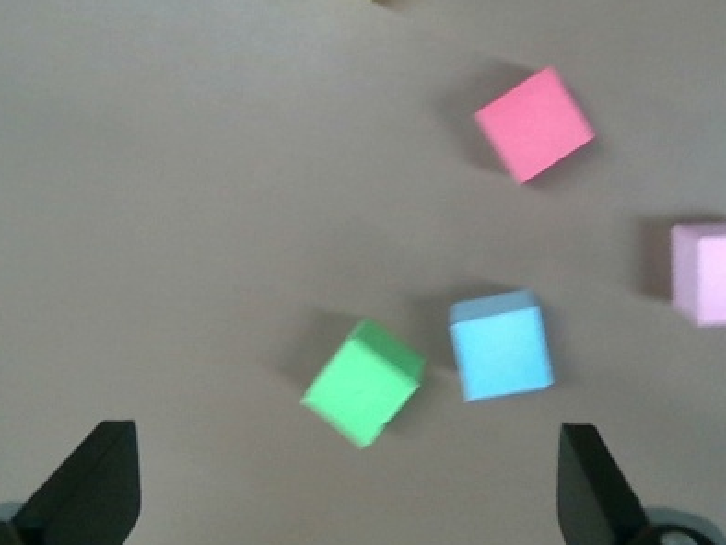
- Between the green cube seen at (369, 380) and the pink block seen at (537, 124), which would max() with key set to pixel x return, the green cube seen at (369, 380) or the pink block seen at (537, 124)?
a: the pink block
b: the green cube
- a
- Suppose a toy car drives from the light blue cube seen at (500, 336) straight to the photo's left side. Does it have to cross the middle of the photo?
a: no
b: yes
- b
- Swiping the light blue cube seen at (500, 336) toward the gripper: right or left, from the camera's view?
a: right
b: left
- b
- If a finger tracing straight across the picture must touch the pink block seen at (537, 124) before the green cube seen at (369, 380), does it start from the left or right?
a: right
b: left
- a
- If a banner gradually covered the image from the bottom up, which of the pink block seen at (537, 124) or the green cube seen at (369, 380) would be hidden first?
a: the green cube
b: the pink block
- a
